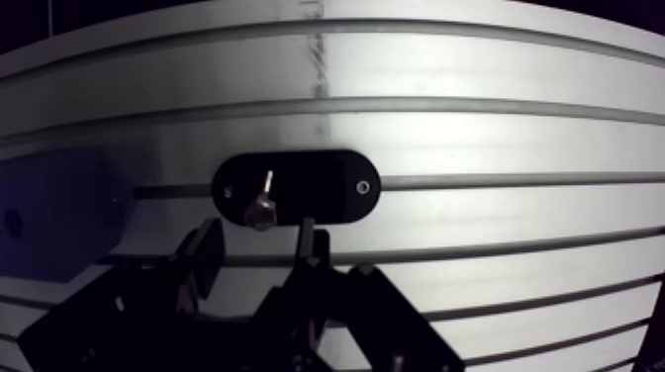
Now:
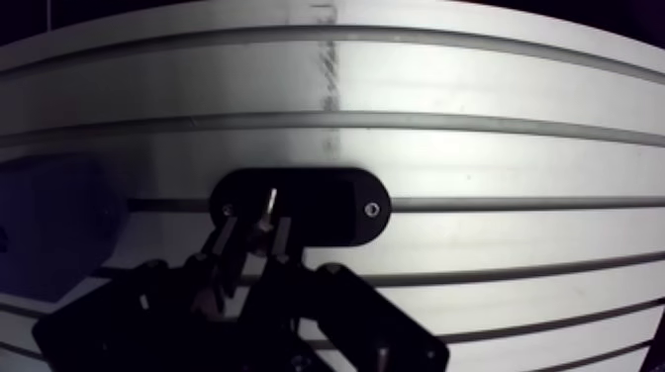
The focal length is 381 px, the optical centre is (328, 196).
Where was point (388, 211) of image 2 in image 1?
[378, 189]
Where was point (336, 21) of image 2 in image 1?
[323, 15]
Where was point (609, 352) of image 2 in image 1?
[606, 330]
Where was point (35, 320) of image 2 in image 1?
[45, 312]
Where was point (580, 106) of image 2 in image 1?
[560, 85]
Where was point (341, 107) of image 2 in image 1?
[330, 94]
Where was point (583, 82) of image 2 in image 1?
[562, 63]
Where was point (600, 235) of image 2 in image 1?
[588, 211]
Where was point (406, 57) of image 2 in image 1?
[389, 46]
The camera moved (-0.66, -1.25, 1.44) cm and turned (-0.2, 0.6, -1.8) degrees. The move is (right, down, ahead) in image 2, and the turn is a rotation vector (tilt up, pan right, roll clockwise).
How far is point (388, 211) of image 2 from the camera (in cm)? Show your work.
Same point in image 1: (378, 189)
Lens distortion: small
Without the rotation = (378, 189) rotated by (0.2, -0.6, 1.8) degrees = (374, 189)
Disparity in y = 189 - 211 = -22 px
Pixels from centre = 189 - 196 = -7 px
Depth = (focal length * move down - pixels from centre * move ahead) / disparity = (381 * (-1.25) - (-7) * 1.44) / (-22) = (-476.25 - (-10.08)) / (-22) = -466.17 / (-22) = 21.2 cm
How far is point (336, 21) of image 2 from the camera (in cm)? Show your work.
Same point in image 1: (323, 15)
Lens distortion: too large to triangulate
Depth by eye ~ 19.7 cm
